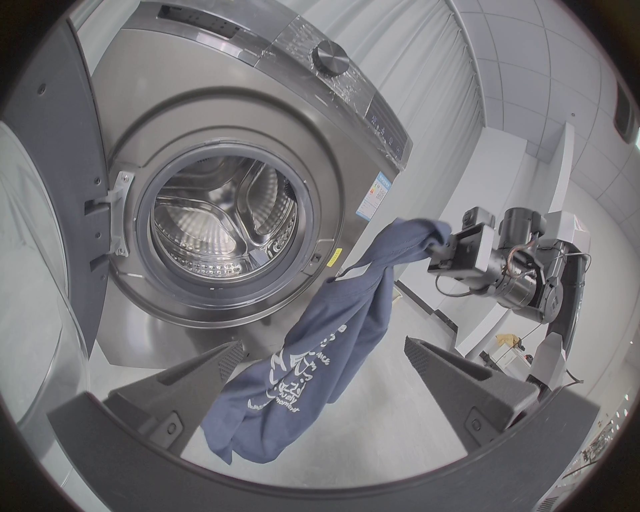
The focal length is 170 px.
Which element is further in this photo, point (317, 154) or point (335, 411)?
point (335, 411)

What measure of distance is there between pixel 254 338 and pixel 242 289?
0.568 ft

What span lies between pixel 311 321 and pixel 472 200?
2663 millimetres

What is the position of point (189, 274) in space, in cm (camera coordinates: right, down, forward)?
(-28.5, 4.2, 32.4)

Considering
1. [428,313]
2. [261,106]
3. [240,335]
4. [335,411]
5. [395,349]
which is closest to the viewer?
[261,106]

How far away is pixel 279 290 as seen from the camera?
402mm

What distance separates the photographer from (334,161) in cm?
28.4

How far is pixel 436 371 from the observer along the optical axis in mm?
64

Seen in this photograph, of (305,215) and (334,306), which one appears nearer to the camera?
(334,306)

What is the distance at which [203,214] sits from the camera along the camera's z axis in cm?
46.8

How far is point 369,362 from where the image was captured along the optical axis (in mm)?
818

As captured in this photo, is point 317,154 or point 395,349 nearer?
point 317,154

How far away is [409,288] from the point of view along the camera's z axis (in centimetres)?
225.1

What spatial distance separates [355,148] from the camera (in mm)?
284

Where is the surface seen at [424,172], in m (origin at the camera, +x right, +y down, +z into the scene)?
(0.960, -0.758, 1.342)

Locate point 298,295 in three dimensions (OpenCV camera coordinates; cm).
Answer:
(-5.6, 10.3, 44.0)

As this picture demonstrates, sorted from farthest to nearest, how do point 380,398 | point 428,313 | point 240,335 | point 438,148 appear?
1. point 428,313
2. point 438,148
3. point 380,398
4. point 240,335

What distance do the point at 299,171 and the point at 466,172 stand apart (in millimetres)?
2739

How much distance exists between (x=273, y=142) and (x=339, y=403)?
81.5 cm

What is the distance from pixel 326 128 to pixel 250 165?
0.316 m

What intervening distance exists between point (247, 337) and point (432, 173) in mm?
1927

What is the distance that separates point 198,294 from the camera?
0.987 feet

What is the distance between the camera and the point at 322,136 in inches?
9.65
